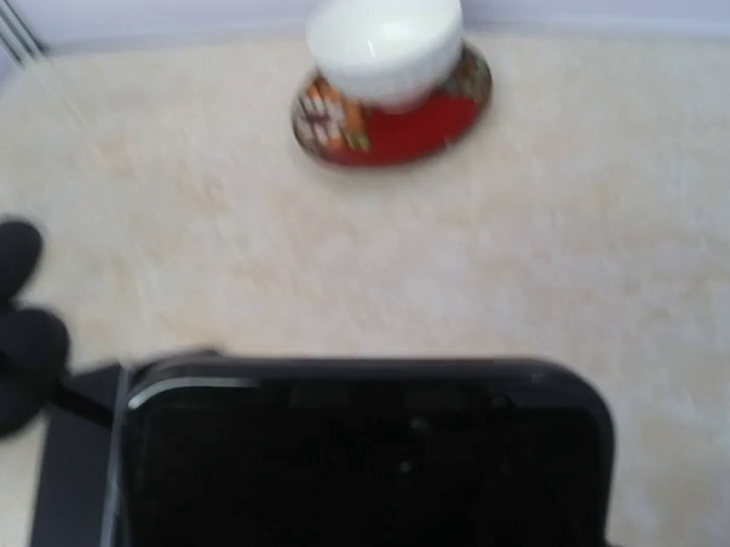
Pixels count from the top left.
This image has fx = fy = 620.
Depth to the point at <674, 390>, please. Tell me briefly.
Somewhere near 30.8 centimeters.
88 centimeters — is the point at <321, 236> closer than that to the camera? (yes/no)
yes
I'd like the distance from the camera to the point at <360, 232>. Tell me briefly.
Depth: 42.5 centimeters.
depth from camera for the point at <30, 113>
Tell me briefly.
About 66.6 centimeters from the camera.
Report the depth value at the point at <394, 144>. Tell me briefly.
Roughly 45.4 centimeters from the viewpoint.
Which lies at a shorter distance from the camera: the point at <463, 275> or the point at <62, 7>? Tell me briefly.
Going with the point at <463, 275>.
